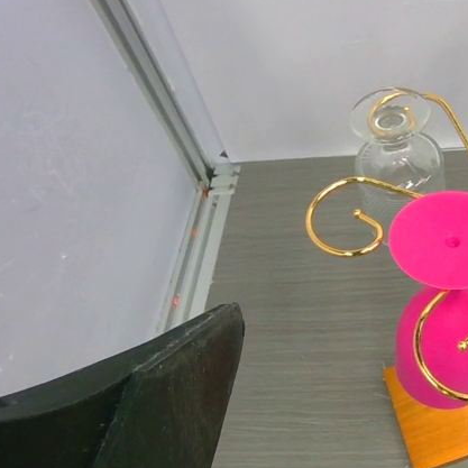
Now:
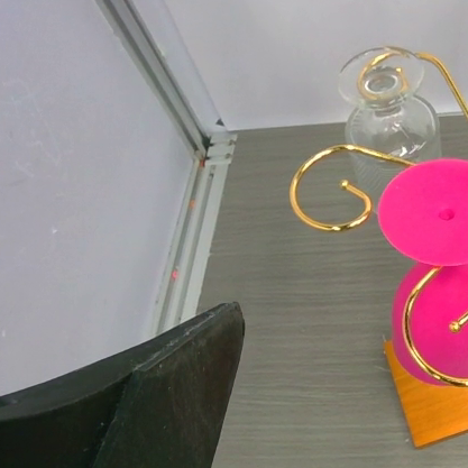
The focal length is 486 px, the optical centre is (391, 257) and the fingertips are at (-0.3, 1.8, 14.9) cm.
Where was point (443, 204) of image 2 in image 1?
[449, 233]
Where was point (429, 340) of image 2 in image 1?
[435, 360]
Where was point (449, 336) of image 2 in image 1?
[455, 355]
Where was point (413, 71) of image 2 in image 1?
[420, 110]
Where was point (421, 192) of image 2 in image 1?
[429, 221]
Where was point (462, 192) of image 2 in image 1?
[467, 221]
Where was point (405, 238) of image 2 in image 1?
[415, 263]
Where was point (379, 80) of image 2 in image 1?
[388, 117]
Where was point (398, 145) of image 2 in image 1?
[405, 178]
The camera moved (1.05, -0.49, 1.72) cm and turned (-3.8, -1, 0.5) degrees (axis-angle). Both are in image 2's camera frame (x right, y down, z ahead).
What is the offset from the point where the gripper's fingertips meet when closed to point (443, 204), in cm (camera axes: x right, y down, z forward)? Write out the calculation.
Match in image 1: (449, 233)
Lens distortion: small
Corrected for the turn = (449, 233) rotated by (3.8, 1, -0.5) degrees = (458, 200)
Parallax in x = 458 - 443 = 15 px
Pixels from centre = 458 - 391 = 67 px
Depth = (focal length × move right - pixels from centre × move ahead) / parallax = (486 × 1.05 - 67 × 1.72) / 15 = (510.3 - 115.24) / 15 = 395.06 / 15 = 26.3 cm
Right of the camera = (x - centre x) × depth / focal length = (443 - 391) × 26.3 / 486 = 2.8 cm
Down from the camera = (y - centre y) × depth / focal length = (204 - 257) × 26.3 / 486 = -2.9 cm
Offset = (right, down, depth) - fingertips = (2.8, -2.9, 26.3) - (-0.3, 1.8, 14.9) = (3.1, -4.7, 11.4) cm
Between the fingers? no
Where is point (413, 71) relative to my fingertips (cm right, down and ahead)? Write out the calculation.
Match in image 1: (420, 110)
Lens distortion: small
Corrected for the turn = (420, 110) rotated by (3.8, 1, -0.5) degrees = (428, 74)
Parallax in x = 428 - 413 = 15 px
Pixels from centre = 428 - 391 = 37 px
Depth = (focal length × move right - pixels from centre × move ahead) / parallax = (486 × 1.05 - 37 × 1.72) / 15 = (510.3 - 63.64) / 15 = 446.66 / 15 = 29.8 cm
Right of the camera = (x - centre x) × depth / focal length = (413 - 391) × 29.8 / 486 = 1.3 cm
Down from the camera = (y - centre y) × depth / focal length = (71 - 257) × 29.8 / 486 = -11.4 cm
Offset = (right, down, depth) - fingertips = (1.3, -11.4, 29.8) - (-0.3, 1.8, 14.9) = (1.6, -13.2, 14.9) cm
Between the fingers? no
